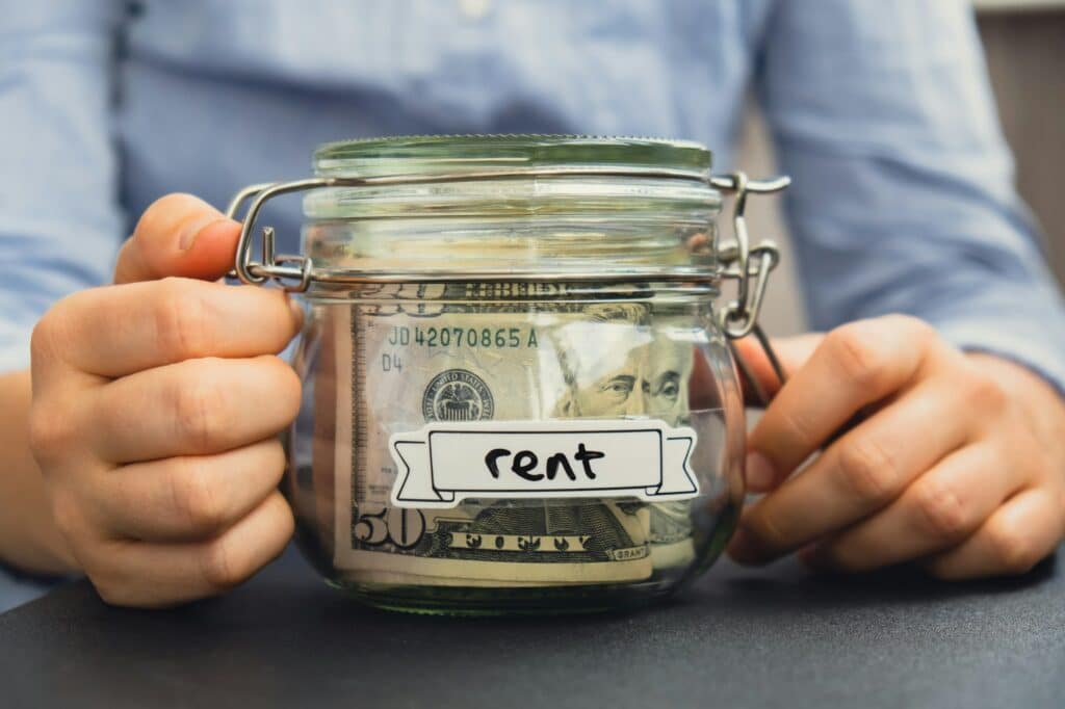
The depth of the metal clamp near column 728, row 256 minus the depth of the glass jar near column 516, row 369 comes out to 60 millimeters.
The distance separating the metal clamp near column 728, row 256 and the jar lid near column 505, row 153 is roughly 79 millimeters.
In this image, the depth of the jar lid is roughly 383 millimeters.
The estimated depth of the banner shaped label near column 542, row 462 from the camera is 368 millimeters.
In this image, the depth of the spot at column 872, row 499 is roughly 432 millimeters.
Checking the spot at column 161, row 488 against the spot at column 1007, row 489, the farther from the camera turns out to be the spot at column 1007, row 489.
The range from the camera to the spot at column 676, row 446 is 383 millimeters.
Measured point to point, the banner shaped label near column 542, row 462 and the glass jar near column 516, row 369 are 22 millimeters apart.
